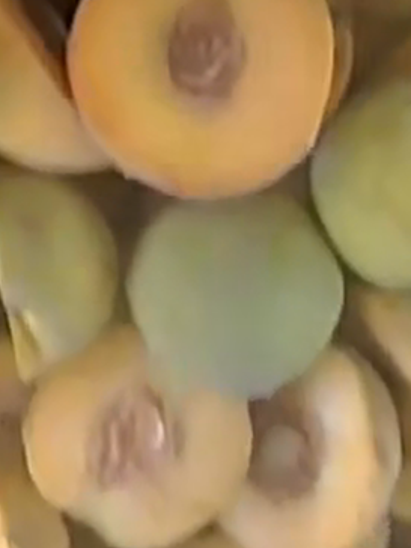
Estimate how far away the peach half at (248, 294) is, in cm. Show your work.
Edge pixels: (126, 286), (345, 287)
Actual size ≈ 6.0 cm
Size in pixels = √((345 - 126)² + (287 - 286)²) = 219 px
Focal length ≈ 1200 px
Distance from the camera = focal length × actual size / size in pixels = 1200 × 6.0 / 219 = 32.9 cm
